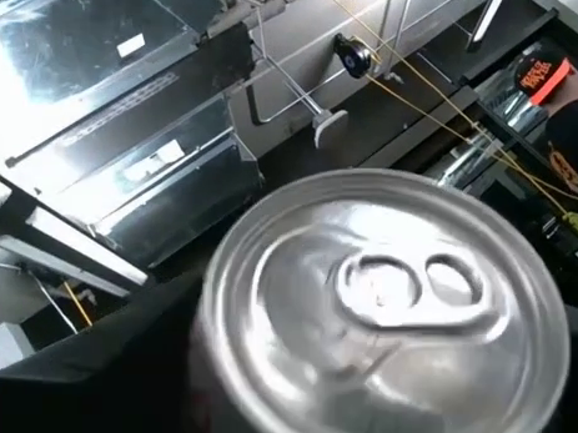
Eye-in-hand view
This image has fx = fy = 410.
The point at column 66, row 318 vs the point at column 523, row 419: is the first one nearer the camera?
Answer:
no
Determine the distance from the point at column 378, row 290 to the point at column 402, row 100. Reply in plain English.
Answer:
The Euclidean distance from the point at column 378, row 290 to the point at column 402, row 100 measures 3.652 m.
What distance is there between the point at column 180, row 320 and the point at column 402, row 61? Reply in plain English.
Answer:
distance from the point at column 180, row 320 to the point at column 402, row 61 is roughly 3.882 m
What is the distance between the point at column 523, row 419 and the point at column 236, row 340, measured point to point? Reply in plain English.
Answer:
The straight-line distance between the point at column 523, row 419 and the point at column 236, row 340 is 0.051 m.
